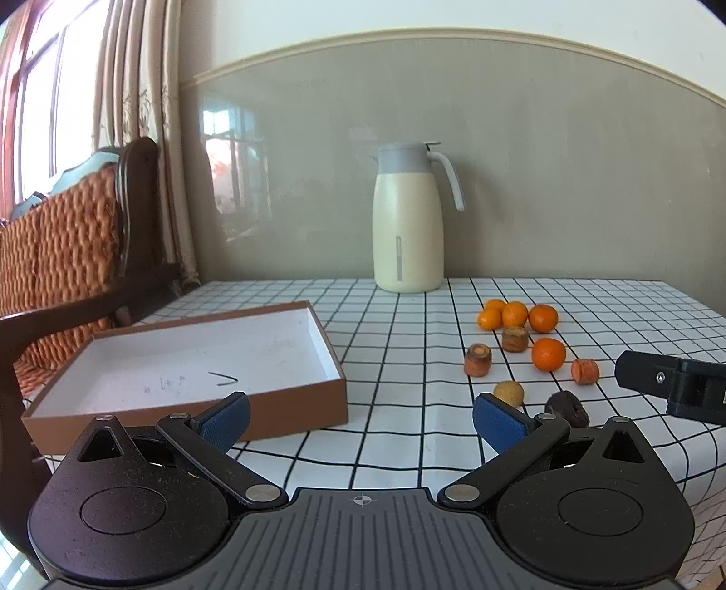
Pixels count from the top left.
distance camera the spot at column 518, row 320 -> It's 41.3cm away.
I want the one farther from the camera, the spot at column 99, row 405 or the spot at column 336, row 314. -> The spot at column 336, row 314, it's more distant.
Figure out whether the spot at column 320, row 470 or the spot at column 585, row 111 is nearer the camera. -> Going with the spot at column 320, row 470.
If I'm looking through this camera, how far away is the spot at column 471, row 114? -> Depth: 59.4cm.
